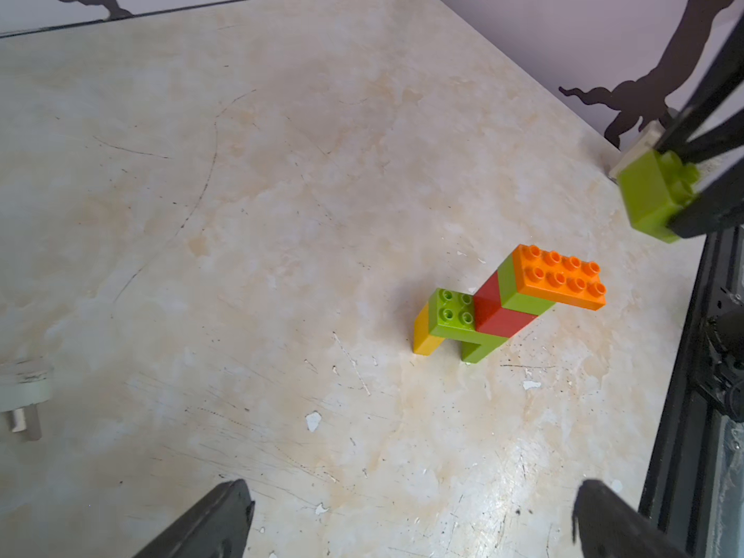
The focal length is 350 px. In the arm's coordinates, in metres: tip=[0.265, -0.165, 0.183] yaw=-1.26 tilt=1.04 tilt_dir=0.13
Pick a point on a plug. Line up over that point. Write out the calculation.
Plug: pixel (1, 392)
Where the gripper would land: (332, 520)
Error right in the image: about -0.185 m
Error up in the image: about 0.054 m
Image right, in the arm's axes = (cos(yaw), sin(yaw)) = (cos(-1.26), sin(-1.26)) = (0.306, -0.952)
Image up, in the arm's axes = (-sin(yaw), cos(yaw)) = (0.952, 0.306)
Move = error right * image right + error up * image up = -0.185 * (0.306, -0.952) + 0.054 * (0.952, 0.306) = (-0.005, 0.193) m
Target = tip + move = (0.265, -0.165) + (-0.005, 0.193) = (0.260, 0.028) m
Distance to move = sqrt((-0.005)^2 + 0.193^2) = 0.193 m
Lined up before the move (within 0.02 m)? 0.193 >= 0.02, so no
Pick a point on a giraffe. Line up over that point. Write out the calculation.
Giraffe: pixel (492, 311)
Where the gripper would land: (332, 520)
Error right in the image: about 0.094 m
Error up in the image: about 0.121 m
Image right, in the arm's axes = (cos(yaw), sin(yaw)) = (cos(-1.26), sin(-1.26)) = (0.306, -0.952)
Image up, in the arm's axes = (-sin(yaw), cos(yaw)) = (0.952, 0.306)
Move = error right * image right + error up * image up = 0.094 * (0.306, -0.952) + 0.121 * (0.952, 0.306) = (0.144, -0.052) m
Target = tip + move = (0.265, -0.165) + (0.144, -0.052) = (0.409, -0.217) m
Distance to move = sqrt(0.144^2 + (-0.052)^2) = 0.153 m
Lined up before the move (within 0.02 m)? 0.153 >= 0.02, so no
